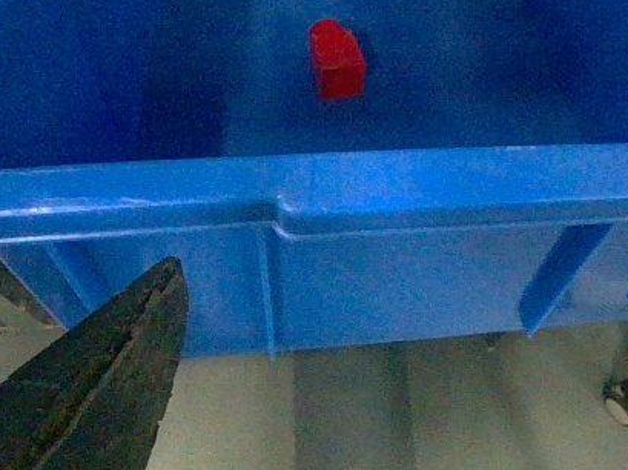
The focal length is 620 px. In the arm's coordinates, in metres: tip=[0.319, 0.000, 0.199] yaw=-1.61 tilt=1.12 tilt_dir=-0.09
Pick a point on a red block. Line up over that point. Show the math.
Red block: pixel (335, 51)
Going straight down, the gripper lands at: (347, 463)
Offset right in the picture ≈ -0.023 m
Offset up in the picture ≈ 0.256 m
Picture right, in the arm's axes = (cos(yaw), sin(yaw)) = (cos(-1.61), sin(-1.61)) = (-0.039, -0.999)
Picture up, in the arm's axes = (-sin(yaw), cos(yaw)) = (0.999, -0.039)
Move = offset right * picture right + offset up * picture up = -0.023 * (-0.039, -0.999) + 0.256 * (0.999, -0.039) = (0.257, 0.013) m
Target = tip + move = (0.319, 0.000) + (0.257, 0.013) = (0.576, 0.013) m
Distance to move = sqrt(0.257^2 + 0.013^2) = 0.257 m
Lined up before moving (within 0.02 m)? 0.257 >= 0.02, so no
